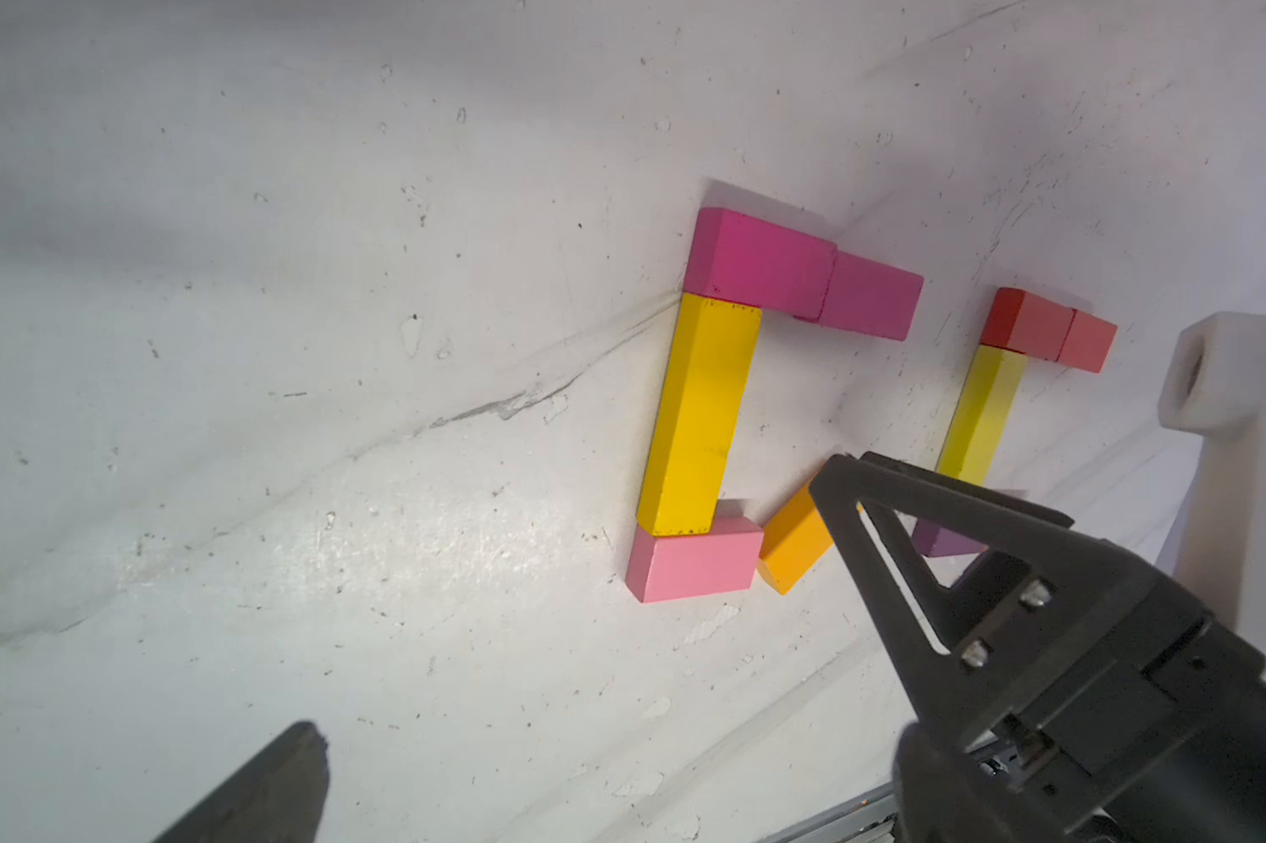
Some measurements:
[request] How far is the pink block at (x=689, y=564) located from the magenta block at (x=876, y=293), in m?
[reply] Around 0.133 metres
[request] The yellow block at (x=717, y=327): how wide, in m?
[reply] Around 0.032 metres
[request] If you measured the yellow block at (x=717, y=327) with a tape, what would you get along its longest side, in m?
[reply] Around 0.088 metres
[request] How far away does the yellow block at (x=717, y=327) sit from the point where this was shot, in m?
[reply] Around 0.210 metres
